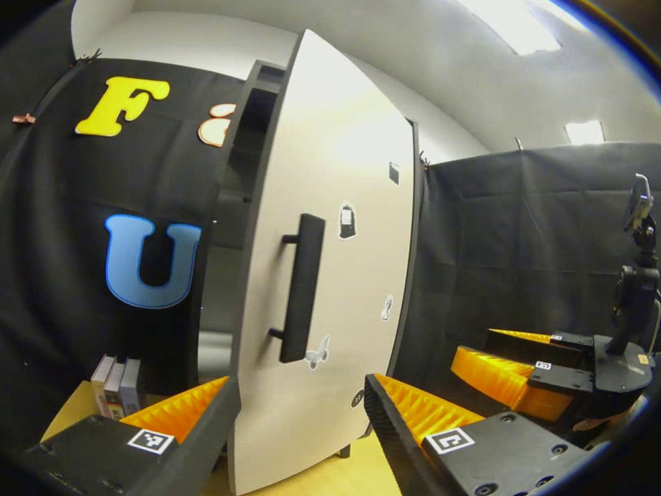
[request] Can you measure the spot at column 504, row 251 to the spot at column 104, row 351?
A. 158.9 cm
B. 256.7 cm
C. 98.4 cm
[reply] A
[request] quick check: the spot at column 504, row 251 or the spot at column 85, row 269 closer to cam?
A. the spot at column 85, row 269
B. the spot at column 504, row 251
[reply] A
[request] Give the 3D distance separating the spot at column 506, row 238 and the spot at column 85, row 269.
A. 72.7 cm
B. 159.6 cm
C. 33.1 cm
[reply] B
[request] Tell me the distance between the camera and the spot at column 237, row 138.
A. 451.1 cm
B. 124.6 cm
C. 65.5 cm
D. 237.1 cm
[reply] C
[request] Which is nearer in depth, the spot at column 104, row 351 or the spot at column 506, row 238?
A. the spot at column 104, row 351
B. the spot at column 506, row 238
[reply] A
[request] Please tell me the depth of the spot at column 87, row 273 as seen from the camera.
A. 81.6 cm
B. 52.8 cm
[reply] B
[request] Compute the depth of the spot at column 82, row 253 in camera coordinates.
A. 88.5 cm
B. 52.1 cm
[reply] B
